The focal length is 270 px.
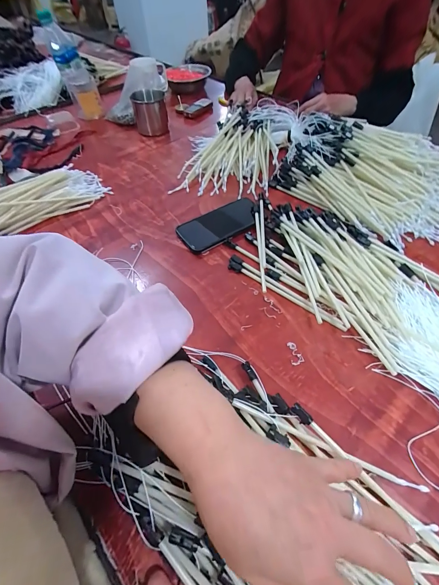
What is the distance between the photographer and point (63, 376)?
0.196 metres

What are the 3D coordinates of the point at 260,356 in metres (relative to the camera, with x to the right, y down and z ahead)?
(0.054, 0.084, 0.356)

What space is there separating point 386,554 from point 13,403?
259 mm

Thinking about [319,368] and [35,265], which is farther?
[319,368]

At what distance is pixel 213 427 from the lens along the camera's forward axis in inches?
7.08

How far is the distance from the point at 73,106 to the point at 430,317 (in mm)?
1042

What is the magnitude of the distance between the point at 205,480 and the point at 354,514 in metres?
0.111

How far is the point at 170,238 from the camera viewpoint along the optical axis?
0.494m

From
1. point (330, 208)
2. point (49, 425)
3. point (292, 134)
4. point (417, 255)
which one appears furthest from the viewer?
point (292, 134)

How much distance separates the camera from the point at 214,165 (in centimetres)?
60.0

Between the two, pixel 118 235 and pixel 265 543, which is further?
pixel 118 235

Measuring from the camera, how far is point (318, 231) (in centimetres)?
45.7

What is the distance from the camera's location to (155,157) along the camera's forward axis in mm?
657

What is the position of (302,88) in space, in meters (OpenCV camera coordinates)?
(0.286, -0.703, 0.936)

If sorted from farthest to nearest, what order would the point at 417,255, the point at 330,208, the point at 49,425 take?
the point at 330,208
the point at 417,255
the point at 49,425

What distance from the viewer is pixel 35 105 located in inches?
32.35

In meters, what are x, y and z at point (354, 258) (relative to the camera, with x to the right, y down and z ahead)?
(0.211, -0.053, 0.423)

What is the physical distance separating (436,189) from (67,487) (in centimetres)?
72.6

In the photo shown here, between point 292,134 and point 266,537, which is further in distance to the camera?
point 292,134

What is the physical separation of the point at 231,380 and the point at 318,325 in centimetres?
14.4

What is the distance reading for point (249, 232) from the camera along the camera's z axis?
1.593ft

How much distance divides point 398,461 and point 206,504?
0.770ft

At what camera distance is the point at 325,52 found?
2.564 feet
